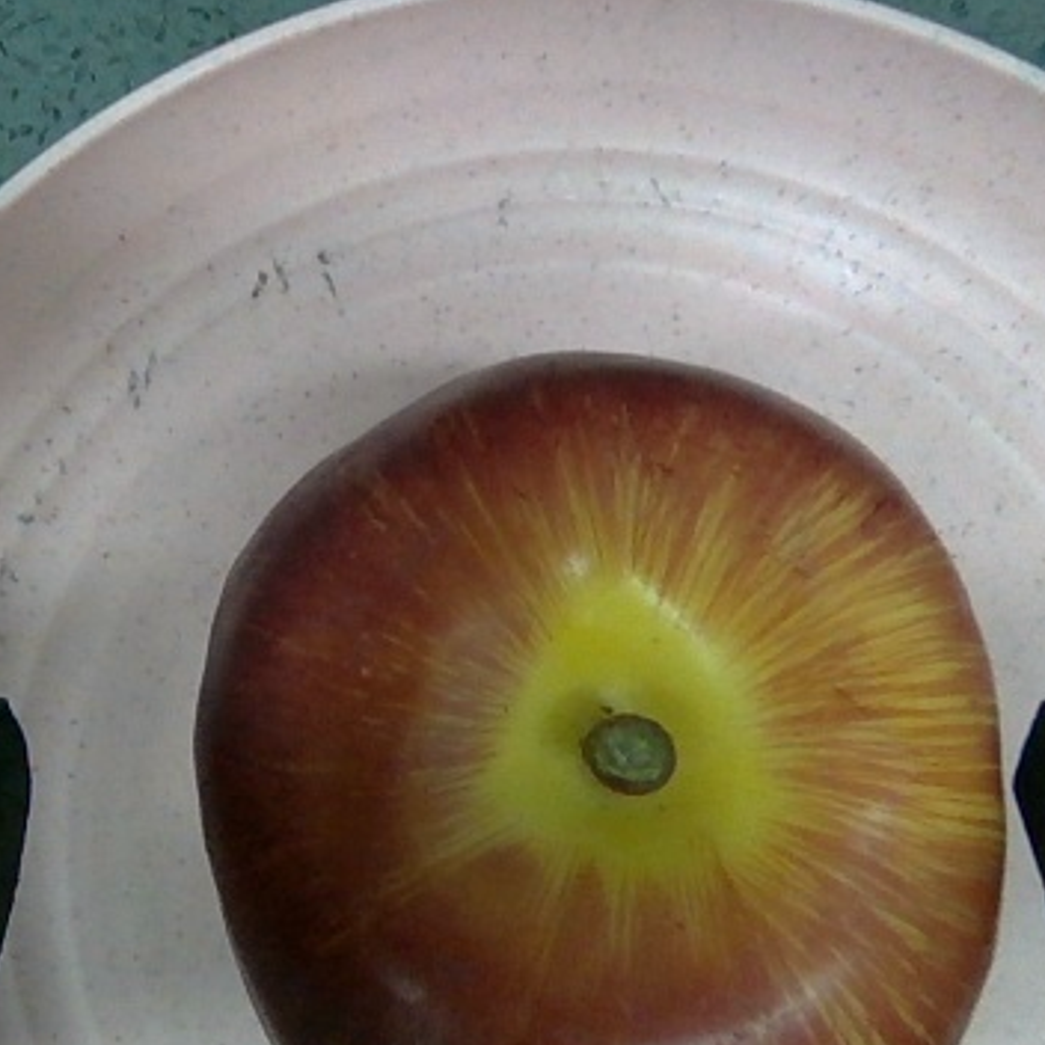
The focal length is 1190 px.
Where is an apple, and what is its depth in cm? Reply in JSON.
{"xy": [601, 740], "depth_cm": 9.0}
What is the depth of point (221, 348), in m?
0.161
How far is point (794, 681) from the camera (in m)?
0.091
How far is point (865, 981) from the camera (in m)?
0.086
